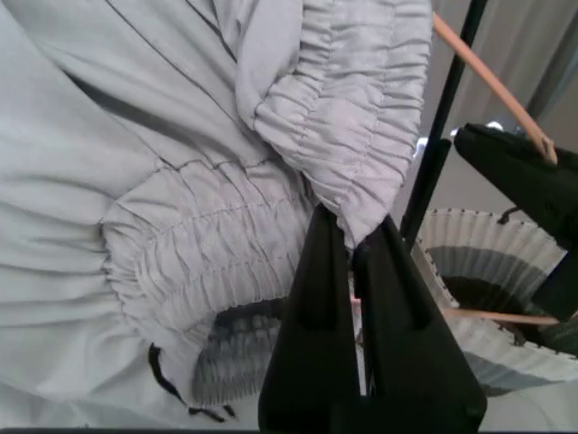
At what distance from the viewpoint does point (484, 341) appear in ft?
2.71

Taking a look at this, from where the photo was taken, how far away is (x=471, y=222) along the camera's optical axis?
3.292 ft

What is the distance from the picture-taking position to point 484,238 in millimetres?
1030

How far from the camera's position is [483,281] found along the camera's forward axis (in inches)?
45.81

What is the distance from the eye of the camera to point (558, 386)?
1.13 meters

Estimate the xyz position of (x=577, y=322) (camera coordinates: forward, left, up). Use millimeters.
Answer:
(917, -720, -263)

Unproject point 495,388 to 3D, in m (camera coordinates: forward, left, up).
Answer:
(1.004, -0.557, -0.462)

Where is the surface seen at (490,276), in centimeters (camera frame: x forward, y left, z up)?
(113.8, -61.2, -18.1)

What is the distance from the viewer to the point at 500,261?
107.7 centimetres

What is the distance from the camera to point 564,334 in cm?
98.2

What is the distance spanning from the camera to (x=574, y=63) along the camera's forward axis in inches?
54.26

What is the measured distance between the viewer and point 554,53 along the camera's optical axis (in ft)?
5.13

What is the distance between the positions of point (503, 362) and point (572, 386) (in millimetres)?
503
